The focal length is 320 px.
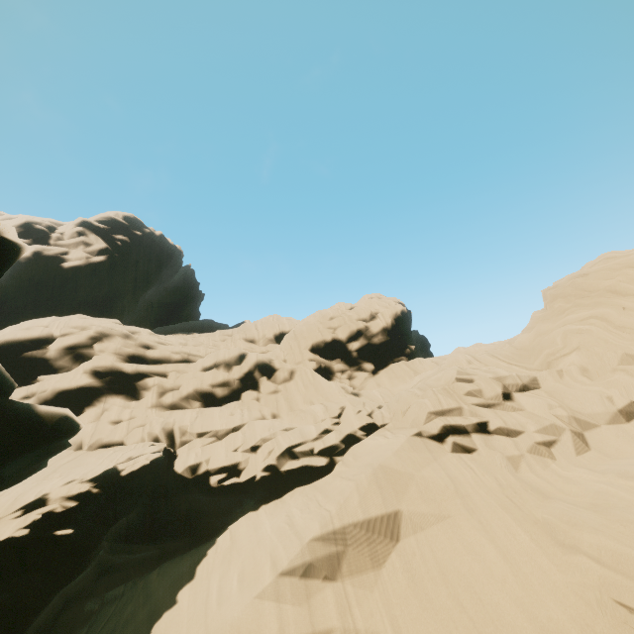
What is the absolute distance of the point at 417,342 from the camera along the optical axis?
46406mm

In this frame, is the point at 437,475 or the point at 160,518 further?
the point at 160,518

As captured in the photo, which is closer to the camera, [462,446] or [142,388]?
[462,446]

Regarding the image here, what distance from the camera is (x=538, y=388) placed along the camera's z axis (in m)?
17.3

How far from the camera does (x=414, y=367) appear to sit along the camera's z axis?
98.0ft

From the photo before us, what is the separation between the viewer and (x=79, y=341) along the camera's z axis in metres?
27.4

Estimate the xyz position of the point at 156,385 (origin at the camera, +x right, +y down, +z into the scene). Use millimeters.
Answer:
(-12870, 5504, 25344)

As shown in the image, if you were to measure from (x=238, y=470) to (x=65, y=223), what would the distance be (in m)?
56.5

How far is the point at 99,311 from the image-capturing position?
44.9 metres

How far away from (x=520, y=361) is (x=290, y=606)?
18.9 metres

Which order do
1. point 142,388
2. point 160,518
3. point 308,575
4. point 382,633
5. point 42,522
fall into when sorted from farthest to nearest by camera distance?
point 142,388
point 160,518
point 42,522
point 308,575
point 382,633

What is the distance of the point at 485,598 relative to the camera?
402 inches

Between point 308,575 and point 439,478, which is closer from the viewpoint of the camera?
point 308,575

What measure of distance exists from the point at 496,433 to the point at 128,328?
3277 cm

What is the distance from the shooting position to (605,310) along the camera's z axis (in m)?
18.2

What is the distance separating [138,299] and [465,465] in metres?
55.2

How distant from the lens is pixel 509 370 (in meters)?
19.8

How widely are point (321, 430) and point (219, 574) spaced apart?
7959 mm

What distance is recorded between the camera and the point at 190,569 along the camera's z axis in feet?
48.1

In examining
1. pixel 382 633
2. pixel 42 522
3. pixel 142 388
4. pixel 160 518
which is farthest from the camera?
pixel 142 388

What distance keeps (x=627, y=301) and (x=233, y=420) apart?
25137 millimetres

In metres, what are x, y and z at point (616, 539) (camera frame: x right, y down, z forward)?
(9.03, 6.70, 9.55)

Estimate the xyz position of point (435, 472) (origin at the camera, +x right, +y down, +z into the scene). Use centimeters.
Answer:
(517, 677, 1384)
